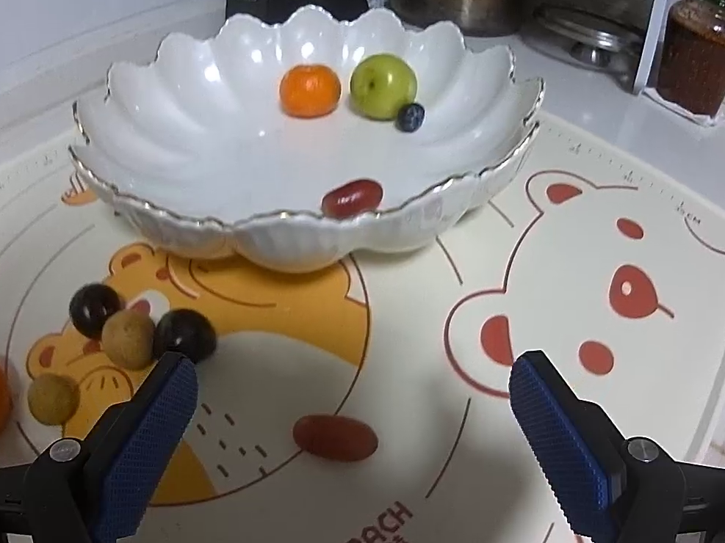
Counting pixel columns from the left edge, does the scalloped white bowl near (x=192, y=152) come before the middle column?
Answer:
Yes.
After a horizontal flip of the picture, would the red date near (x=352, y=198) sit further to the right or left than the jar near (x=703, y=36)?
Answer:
Right.
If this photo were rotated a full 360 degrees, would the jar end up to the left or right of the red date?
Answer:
Right.
